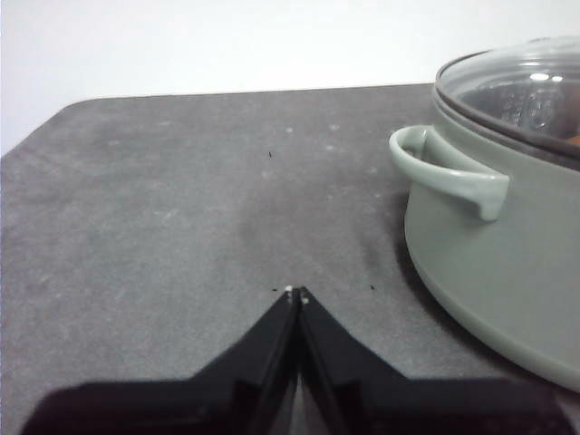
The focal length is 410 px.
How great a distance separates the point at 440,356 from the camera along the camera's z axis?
0.256 m

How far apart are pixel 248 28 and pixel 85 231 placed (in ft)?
1.512

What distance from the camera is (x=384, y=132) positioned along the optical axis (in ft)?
1.839

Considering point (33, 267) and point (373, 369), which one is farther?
point (33, 267)

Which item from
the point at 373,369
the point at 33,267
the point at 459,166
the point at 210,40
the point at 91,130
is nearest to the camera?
the point at 373,369

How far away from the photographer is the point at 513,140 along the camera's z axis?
19.0 centimetres

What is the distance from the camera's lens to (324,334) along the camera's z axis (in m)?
0.097

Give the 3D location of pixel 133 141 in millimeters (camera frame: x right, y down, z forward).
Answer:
(-220, -103, 556)

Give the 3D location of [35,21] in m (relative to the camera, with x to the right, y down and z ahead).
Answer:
(-0.418, -0.316, 0.657)

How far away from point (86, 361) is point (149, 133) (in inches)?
15.37

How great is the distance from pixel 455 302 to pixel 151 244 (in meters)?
0.250

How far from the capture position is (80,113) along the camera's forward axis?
0.661 metres

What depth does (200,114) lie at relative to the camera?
25.31 inches

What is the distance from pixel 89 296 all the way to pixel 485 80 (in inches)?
12.94

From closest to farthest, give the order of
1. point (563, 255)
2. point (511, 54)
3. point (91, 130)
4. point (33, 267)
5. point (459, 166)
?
point (563, 255), point (459, 166), point (511, 54), point (33, 267), point (91, 130)

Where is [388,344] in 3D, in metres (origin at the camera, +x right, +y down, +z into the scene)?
(0.059, 0.081, 0.264)

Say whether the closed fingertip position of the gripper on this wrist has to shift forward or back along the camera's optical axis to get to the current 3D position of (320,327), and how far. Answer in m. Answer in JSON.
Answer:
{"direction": "back", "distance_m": 0.032}

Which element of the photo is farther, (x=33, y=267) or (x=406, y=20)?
(x=406, y=20)

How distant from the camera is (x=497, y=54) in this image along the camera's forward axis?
302 mm

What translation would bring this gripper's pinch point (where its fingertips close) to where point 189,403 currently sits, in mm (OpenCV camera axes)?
(-14, -3, -80)

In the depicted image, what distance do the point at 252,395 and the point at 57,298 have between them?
0.297 metres

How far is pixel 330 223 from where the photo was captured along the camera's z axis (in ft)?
1.250

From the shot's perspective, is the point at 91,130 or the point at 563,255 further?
the point at 91,130

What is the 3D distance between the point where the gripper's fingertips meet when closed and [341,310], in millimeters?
164

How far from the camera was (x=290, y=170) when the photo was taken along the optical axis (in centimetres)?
47.3

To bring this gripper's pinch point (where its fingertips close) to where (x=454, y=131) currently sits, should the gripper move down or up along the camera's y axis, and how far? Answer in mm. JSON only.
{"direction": "up", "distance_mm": 73}

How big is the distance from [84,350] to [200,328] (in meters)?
0.073
